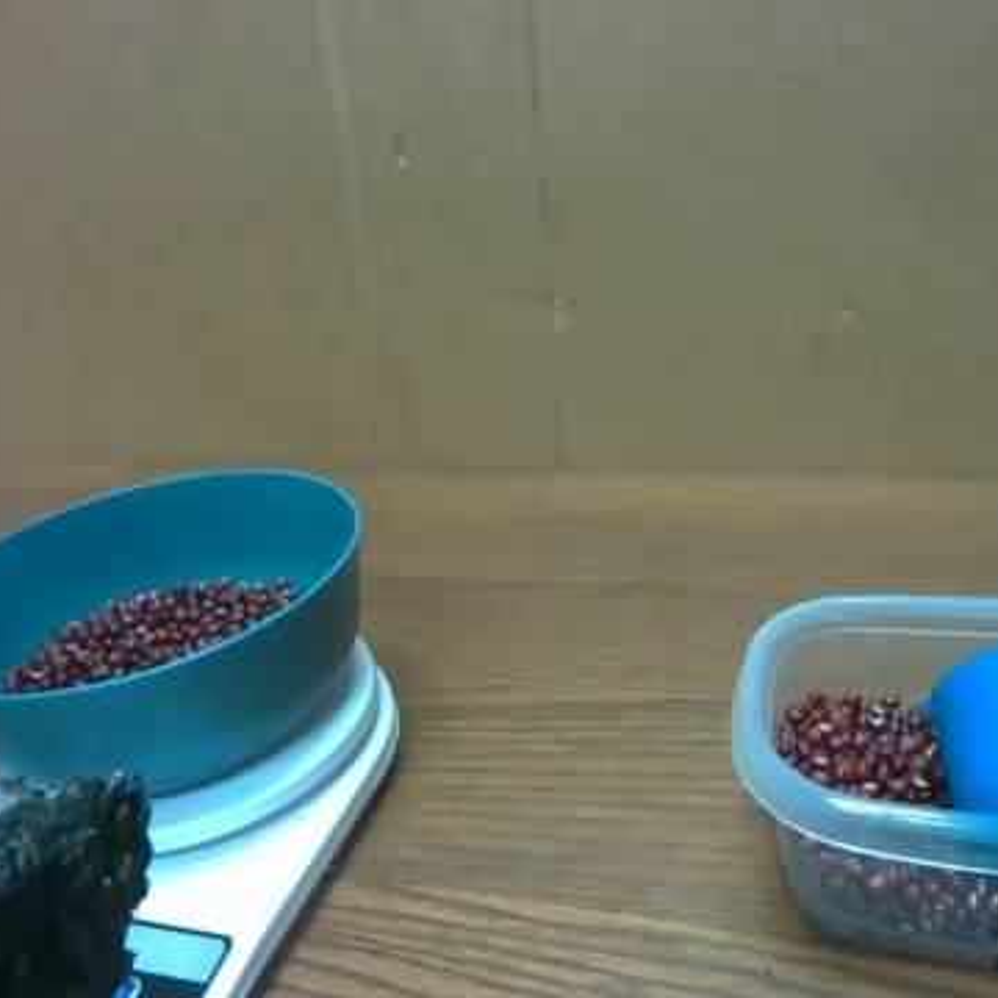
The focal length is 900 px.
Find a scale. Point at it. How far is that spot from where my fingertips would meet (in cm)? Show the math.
Where the fingertips would meet: at (589, 824), depth ≈ 9.5 cm
Scale: at (250, 833), depth ≈ 31.8 cm
Ahead = object depth - fingertip depth = 31.8 - 9.5 = 22.3 cm
Right of the fingertips ≈ -12.1 cm
Down from the fingertips ≈ 8.5 cm
Total distance = √(ahead² + right² + down²) = √(22.3² + (-12.1)² + 8.5²) = 26.8 cm
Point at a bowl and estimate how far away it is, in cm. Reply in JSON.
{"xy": [176, 722], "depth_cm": 29.1}
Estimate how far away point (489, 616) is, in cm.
48.6
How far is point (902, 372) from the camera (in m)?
0.58
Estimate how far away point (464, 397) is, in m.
0.65
